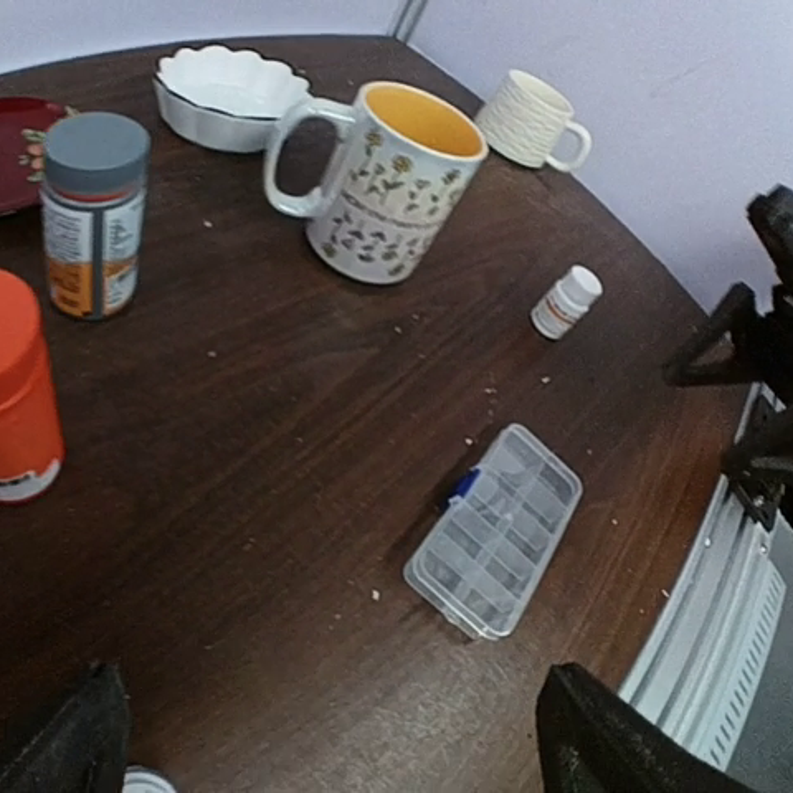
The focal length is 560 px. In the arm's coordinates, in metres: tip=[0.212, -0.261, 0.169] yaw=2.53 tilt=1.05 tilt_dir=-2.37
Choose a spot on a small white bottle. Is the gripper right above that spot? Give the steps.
Small white bottle: at (565, 304)
Where the gripper would land: (220, 722)
Offset right in the picture ≈ 0.224 m
Offset up in the picture ≈ 0.288 m
Picture right, in the arm's axes = (cos(yaw), sin(yaw)) = (cos(2.53), sin(2.53)) = (-0.819, 0.574)
Picture up, in the arm's axes = (-sin(yaw), cos(yaw)) = (-0.574, -0.819)
Move = offset right × picture right + offset up × picture up = 0.224 × (-0.819, 0.574) + 0.288 × (-0.574, -0.819) = (-0.349, -0.107) m
New position = tip + move = (0.212, -0.261) + (-0.349, -0.107) = (-0.137, -0.368) m
Distance to move = √((-0.349)² + (-0.107)²) = 0.365 m
Lined up (within 0.02 m)? 0.365 ≥ 0.02, so no
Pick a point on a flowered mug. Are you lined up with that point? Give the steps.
Flowered mug: at (407, 156)
Where the gripper would land: (220, 722)
Offset right in the picture ≈ 0.054 m
Offset up in the picture ≈ 0.277 m
Picture right, in the arm's axes = (cos(yaw), sin(yaw)) = (cos(2.53), sin(2.53)) = (-0.819, 0.574)
Picture up, in the arm's axes = (-sin(yaw), cos(yaw)) = (-0.574, -0.819)
Move = offset right × picture right + offset up × picture up = 0.054 × (-0.819, 0.574) + 0.277 × (-0.574, -0.819) = (-0.203, -0.196) m
New position = tip + move = (0.212, -0.261) + (-0.203, -0.196) = (0.009, -0.457) m
Distance to move = √((-0.203)² + (-0.196)²) = 0.282 m
Lined up (within 0.02 m)? 0.282 ≥ 0.02, so no
